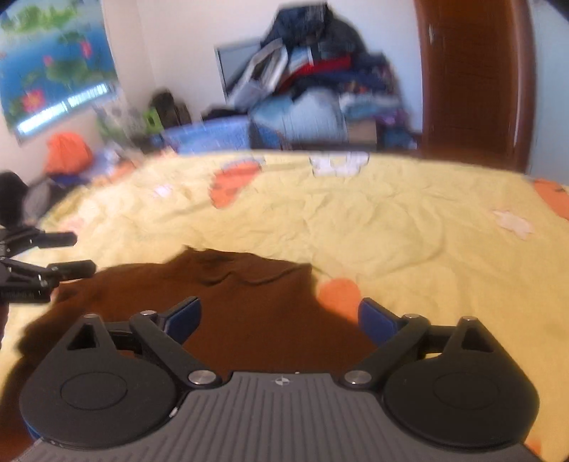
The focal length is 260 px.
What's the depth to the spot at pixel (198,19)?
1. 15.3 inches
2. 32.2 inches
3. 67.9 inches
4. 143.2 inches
3. 67.9 inches
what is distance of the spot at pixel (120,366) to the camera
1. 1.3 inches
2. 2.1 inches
2. 2.1 inches
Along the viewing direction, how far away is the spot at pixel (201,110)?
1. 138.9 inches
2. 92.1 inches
2. 92.1 inches
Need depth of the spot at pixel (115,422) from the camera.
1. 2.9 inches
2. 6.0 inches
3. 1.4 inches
3. 1.4 inches
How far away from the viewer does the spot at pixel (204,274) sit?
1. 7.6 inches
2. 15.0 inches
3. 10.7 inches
3. 10.7 inches
